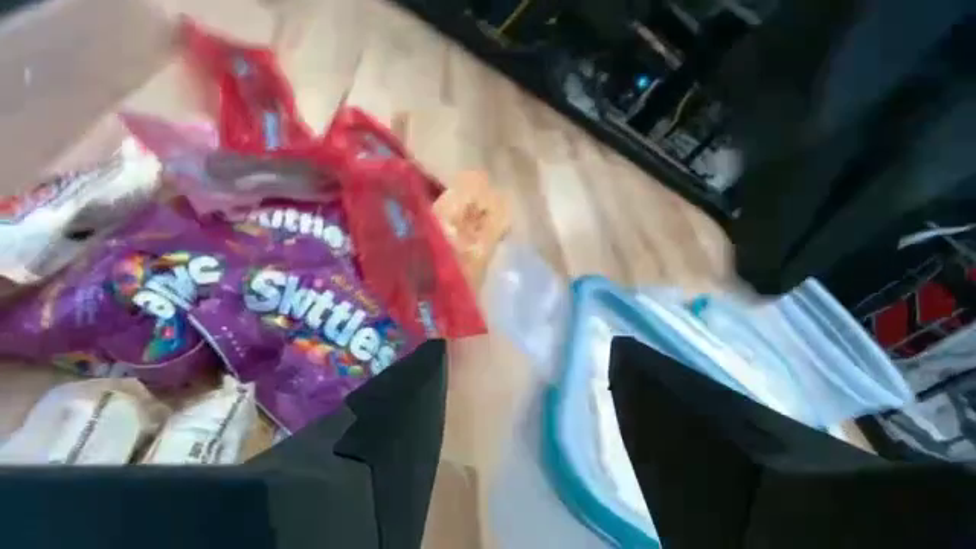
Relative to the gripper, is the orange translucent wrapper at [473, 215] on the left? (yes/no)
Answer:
yes
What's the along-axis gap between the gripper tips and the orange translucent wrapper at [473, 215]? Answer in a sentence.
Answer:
Counting only the direction the gripper points, the orange translucent wrapper at [473, 215] is ahead of the jaw tips by 210 mm.
